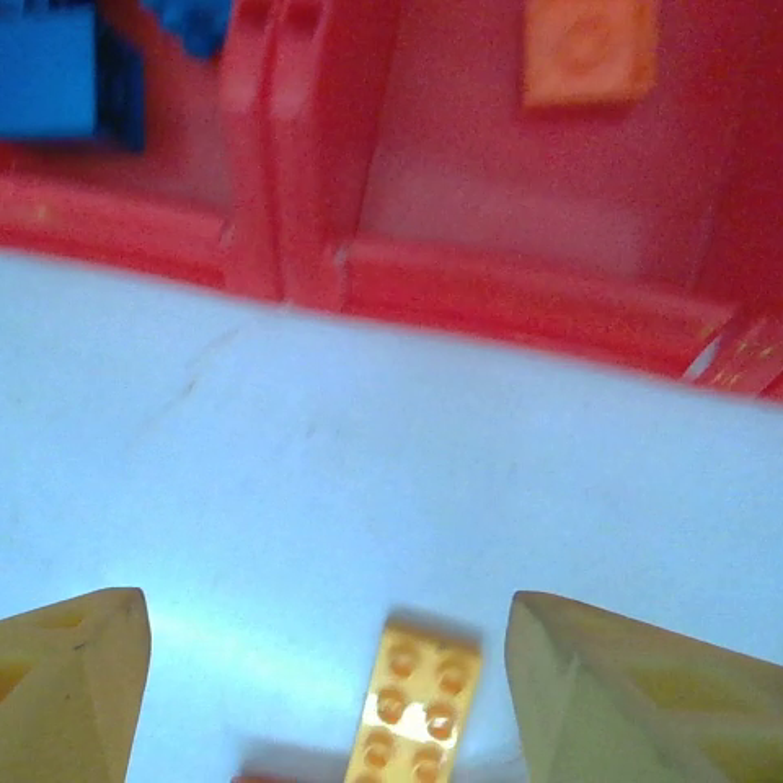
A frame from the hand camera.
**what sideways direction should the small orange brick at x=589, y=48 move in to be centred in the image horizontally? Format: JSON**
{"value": "left"}

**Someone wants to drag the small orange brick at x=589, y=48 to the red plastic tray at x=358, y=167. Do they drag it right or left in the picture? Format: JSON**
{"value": "left"}

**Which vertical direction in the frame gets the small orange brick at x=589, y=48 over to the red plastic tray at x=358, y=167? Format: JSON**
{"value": "down"}

